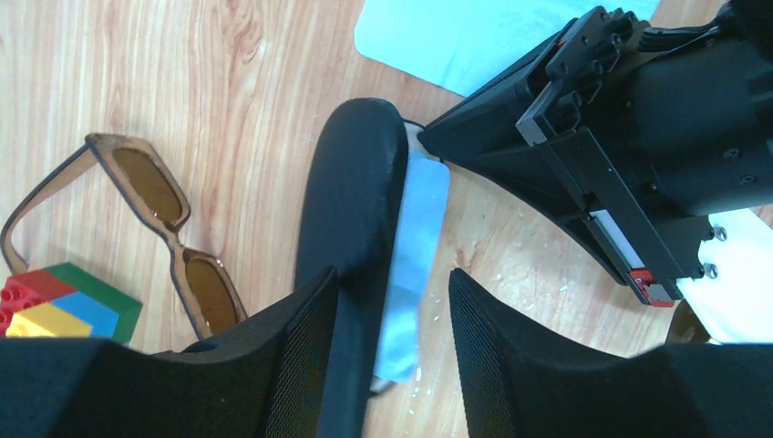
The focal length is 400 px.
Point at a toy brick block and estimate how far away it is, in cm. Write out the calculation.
Location: (76, 303)
Edges: (59, 297), (114, 330)
Size in the image = sqrt((114 - 59)^2 + (330 - 297)^2) = 64 px
True size ≈ 3.7 cm
Distance from the camera = focal length * true size / size in the image = 400 * 3.7 / 64 = 23.1 cm
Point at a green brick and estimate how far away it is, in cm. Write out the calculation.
Location: (66, 271)
Edges: (69, 263), (134, 329)
Size in the image = sqrt((134 - 69)^2 + (329 - 263)^2) = 93 px
True size ≈ 6.6 cm
Distance from the camera = focal length * true size / size in the image = 400 * 6.6 / 93 = 28.4 cm
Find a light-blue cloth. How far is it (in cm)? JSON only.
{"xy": [452, 41], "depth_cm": 21.1}
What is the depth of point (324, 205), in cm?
16.8
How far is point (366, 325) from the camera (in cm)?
15.1
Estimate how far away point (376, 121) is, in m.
0.14
